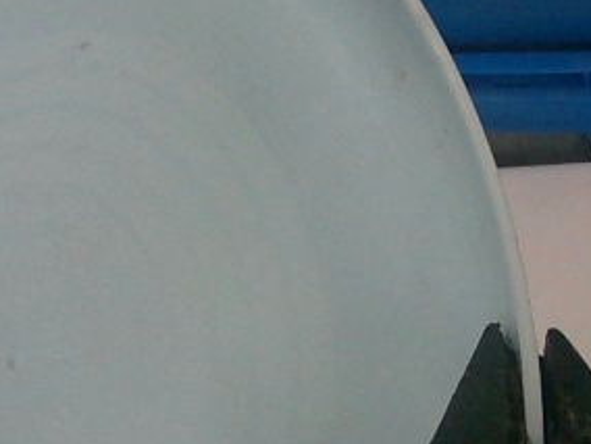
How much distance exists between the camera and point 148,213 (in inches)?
5.33

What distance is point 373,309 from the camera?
0.371ft

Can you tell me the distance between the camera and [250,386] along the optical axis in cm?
12.4

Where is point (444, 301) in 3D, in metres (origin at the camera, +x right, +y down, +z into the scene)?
(0.019, 0.010, 0.105)

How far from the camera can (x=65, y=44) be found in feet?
0.480

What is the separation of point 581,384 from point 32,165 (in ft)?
0.331

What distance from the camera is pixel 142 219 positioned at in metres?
0.136

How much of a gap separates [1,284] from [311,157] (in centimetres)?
6.2

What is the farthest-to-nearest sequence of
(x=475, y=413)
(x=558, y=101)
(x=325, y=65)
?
(x=558, y=101) → (x=325, y=65) → (x=475, y=413)

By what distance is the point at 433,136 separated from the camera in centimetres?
10.3

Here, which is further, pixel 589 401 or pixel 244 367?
pixel 244 367

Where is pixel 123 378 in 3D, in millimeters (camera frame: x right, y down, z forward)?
(-26, 24, 136)

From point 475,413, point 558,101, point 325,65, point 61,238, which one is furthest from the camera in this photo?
point 558,101

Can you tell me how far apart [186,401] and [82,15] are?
0.065 m

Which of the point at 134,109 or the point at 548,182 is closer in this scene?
the point at 134,109

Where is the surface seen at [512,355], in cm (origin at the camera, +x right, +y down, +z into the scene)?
(2.3, 1.4, 8.7)

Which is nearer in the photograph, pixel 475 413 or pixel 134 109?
pixel 475 413

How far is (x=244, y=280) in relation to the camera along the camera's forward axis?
12.6cm

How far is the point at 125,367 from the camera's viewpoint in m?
0.136

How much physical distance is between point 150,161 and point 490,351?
0.069 metres

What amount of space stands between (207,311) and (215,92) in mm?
33

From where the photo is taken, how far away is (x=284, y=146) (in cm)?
12.2
